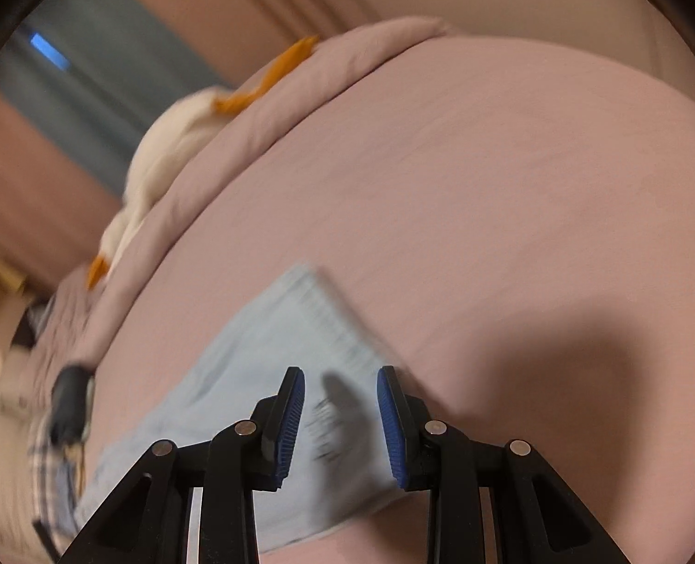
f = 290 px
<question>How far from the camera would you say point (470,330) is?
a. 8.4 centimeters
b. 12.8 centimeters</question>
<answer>b</answer>
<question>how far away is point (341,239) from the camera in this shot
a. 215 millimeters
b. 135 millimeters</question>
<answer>a</answer>
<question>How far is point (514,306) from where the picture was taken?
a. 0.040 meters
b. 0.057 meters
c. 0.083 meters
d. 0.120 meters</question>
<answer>d</answer>
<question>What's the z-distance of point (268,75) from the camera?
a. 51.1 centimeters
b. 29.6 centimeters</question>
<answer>a</answer>
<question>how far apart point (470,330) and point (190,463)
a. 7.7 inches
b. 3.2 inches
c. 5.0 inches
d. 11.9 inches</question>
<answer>c</answer>
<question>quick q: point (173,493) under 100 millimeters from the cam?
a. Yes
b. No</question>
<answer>a</answer>
